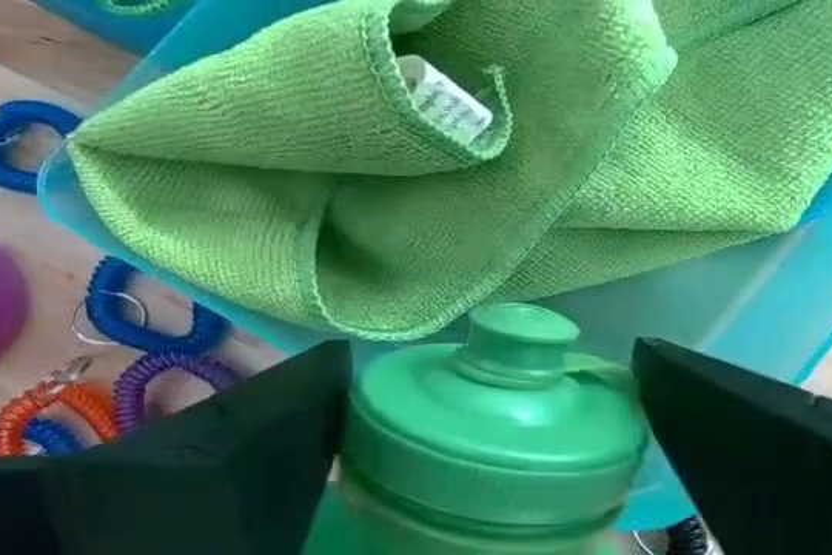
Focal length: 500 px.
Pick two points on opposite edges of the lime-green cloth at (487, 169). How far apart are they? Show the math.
Actual span ≈ 20.5 cm
Endpoints: (77, 169), (829, 169)
Apparent span = 829 - 77 = 752 px
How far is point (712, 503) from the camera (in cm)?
7.1
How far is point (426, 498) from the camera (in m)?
0.073
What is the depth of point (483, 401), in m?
0.080
